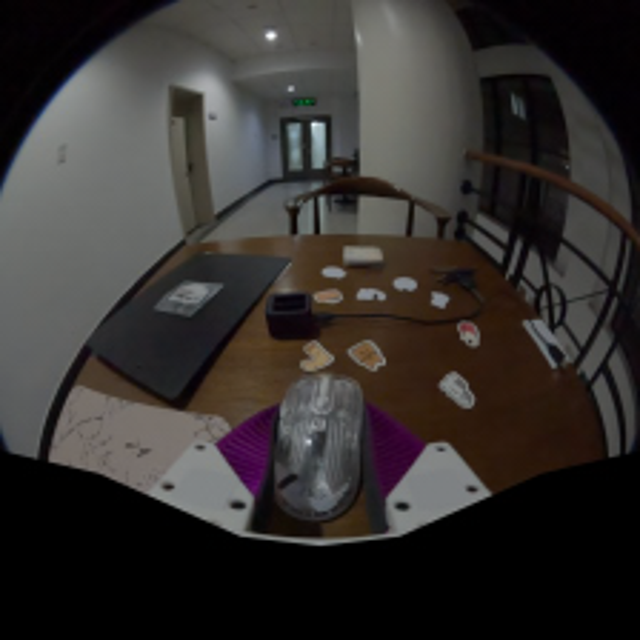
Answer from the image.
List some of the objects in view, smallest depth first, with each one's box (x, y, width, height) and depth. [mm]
1. sticker: [440, 371, 34, 38], 221 mm
2. sticker: [300, 340, 34, 31], 256 mm
3. sticker: [349, 340, 37, 31], 258 mm
4. black charging dock: [266, 291, 51, 49], 267 mm
5. sticker: [457, 320, 23, 29], 280 mm
6. sticker: [154, 280, 69, 37], 325 mm
7. sticker: [431, 291, 20, 18], 335 mm
8. sticker: [314, 289, 29, 14], 348 mm
9. sticker: [394, 277, 23, 14], 371 mm
10. sticker: [323, 266, 23, 14], 402 mm
11. white box: [343, 246, 40, 20], 416 mm
12. wooden chair: [286, 177, 165, 60], 1048 mm

